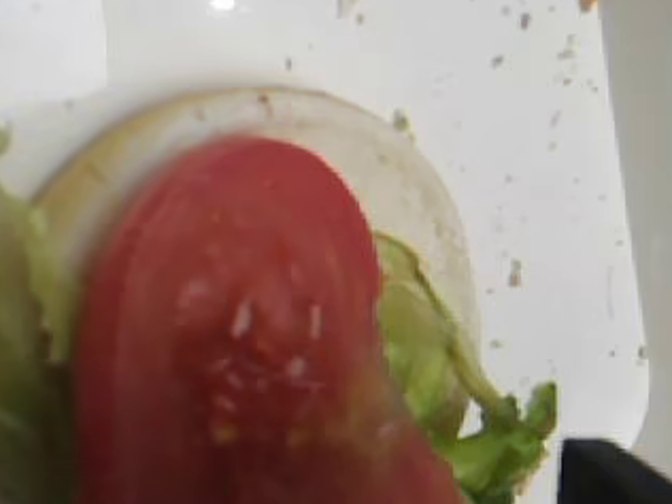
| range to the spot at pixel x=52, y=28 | 13cm |
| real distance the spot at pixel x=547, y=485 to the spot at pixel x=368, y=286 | 12cm |
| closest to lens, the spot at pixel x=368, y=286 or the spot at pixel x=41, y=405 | The spot at pixel x=41, y=405 |
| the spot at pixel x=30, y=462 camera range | 12cm |
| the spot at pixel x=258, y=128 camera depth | 14cm |
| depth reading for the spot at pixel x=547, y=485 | 24cm |
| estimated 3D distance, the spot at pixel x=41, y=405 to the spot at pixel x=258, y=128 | 5cm |
